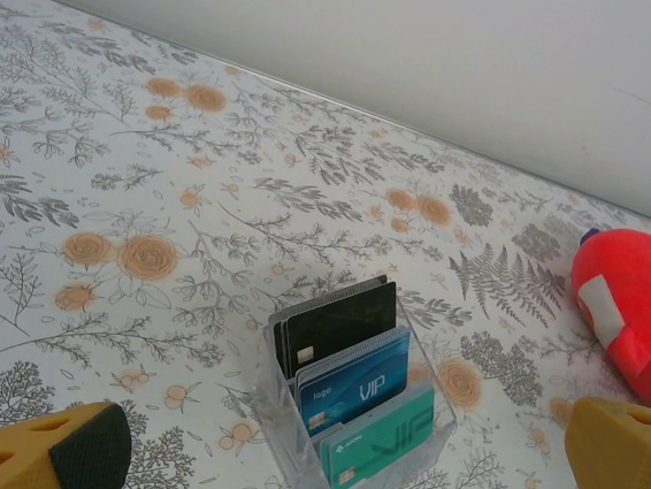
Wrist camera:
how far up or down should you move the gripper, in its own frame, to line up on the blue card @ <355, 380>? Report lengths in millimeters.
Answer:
It's 116 millimeters down in the gripper's frame.
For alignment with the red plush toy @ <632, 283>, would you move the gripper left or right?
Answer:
Right!
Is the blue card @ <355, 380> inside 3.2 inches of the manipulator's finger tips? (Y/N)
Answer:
N
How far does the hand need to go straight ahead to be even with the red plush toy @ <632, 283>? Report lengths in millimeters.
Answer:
294 millimeters from the fingertips.
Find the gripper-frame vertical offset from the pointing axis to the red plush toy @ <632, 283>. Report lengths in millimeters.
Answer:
Go 129 millimeters down.
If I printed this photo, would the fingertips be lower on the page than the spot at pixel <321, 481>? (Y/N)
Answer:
N.
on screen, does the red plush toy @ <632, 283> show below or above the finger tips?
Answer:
In the image, the red plush toy @ <632, 283> is above the finger tips.
